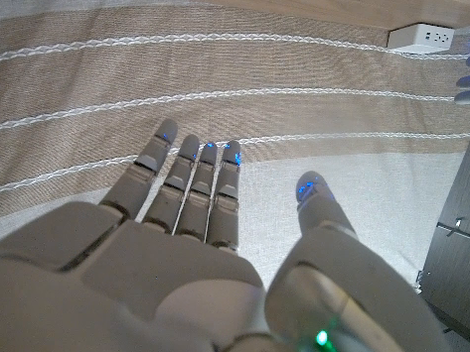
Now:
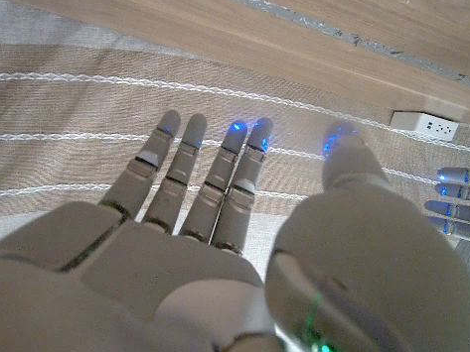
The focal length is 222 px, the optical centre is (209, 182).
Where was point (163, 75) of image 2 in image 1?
[159, 29]
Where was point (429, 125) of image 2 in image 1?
[427, 35]
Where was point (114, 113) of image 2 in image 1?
[115, 79]
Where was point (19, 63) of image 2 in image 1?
[7, 41]
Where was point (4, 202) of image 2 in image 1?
[20, 195]
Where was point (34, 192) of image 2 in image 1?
[48, 179]
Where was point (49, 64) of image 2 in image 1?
[38, 37]
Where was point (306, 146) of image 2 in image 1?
[311, 81]
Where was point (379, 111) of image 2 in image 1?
[375, 34]
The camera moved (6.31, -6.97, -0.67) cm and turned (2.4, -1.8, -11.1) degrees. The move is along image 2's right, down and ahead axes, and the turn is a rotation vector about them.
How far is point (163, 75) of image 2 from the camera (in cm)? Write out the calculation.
In image 1: (159, 29)
Lens distortion: small, but non-square pixels can throw off triangulation
Depth ≈ 46.1 cm
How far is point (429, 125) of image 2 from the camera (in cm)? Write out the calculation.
In image 1: (427, 35)
Lens distortion: small, but non-square pixels can throw off triangulation
Depth ≈ 55.4 cm
